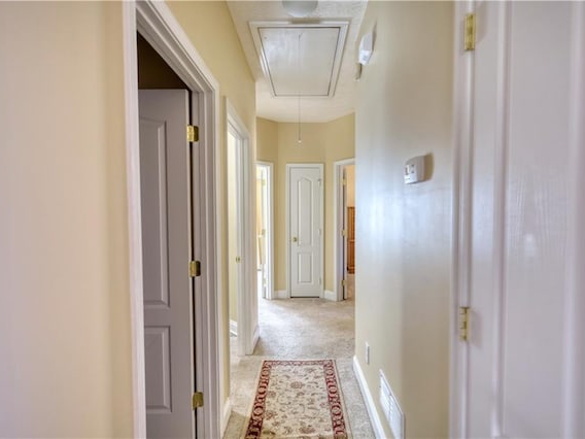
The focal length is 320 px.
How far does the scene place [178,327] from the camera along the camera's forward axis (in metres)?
1.82

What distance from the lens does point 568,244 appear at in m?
0.57

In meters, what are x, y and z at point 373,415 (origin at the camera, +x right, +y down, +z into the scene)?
(0.52, 1.25, 2.00)

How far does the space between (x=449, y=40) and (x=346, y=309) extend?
13.3ft

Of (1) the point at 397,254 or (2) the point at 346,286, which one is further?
(2) the point at 346,286

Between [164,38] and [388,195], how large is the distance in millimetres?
1241

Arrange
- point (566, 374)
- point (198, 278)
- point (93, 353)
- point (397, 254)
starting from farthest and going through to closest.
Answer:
point (198, 278) → point (397, 254) → point (93, 353) → point (566, 374)

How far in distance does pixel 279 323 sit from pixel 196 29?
11.1 ft

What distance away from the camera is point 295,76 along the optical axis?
3.29 m

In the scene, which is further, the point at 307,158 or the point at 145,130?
the point at 307,158

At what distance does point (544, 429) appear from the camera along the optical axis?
0.63 m

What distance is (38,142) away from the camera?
2.58 ft

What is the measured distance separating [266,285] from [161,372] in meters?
3.42

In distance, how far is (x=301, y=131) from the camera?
5143 millimetres

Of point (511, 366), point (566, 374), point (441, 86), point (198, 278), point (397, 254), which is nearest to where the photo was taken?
point (566, 374)

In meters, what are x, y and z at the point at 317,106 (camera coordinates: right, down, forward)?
(0.35, -1.53, 4.32)

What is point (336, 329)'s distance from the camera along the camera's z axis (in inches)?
150

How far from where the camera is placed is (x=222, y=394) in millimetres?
2059

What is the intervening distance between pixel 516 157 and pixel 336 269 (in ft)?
14.7

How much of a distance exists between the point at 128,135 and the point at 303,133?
446cm

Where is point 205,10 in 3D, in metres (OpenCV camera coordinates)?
(-0.46, -1.10, 1.69)

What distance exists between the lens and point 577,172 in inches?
21.6

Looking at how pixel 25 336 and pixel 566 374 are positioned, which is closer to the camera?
pixel 566 374
